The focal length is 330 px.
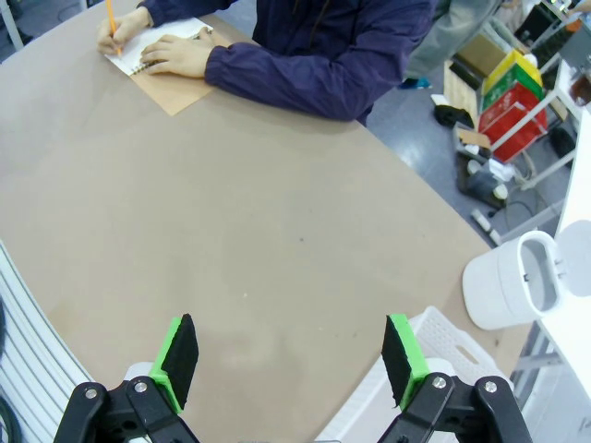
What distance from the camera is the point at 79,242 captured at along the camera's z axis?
40.6cm

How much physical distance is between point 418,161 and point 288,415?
1.664 meters

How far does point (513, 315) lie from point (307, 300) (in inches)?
12.27

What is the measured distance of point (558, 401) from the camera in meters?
1.099

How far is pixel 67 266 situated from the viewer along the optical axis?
0.390m

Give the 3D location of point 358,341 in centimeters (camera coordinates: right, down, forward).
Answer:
(8.8, 15.5, 44.6)

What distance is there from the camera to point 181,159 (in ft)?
1.588

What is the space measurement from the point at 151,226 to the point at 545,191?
8.545 ft

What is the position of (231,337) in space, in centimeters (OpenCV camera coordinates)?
(-8.2, 13.7, 41.2)

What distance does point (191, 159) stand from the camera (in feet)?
1.601

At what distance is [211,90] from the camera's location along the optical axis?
1.781 feet

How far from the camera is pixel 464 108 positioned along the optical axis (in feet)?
6.589

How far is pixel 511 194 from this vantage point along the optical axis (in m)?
1.874

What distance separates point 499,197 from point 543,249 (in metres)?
1.543

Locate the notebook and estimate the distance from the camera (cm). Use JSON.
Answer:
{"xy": [171, 90], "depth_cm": 52.6}

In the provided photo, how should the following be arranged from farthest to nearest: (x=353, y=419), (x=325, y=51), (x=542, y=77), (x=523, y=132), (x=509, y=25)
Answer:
(x=509, y=25) > (x=542, y=77) > (x=523, y=132) > (x=325, y=51) > (x=353, y=419)

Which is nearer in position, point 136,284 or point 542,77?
point 136,284

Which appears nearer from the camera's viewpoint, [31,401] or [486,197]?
[31,401]
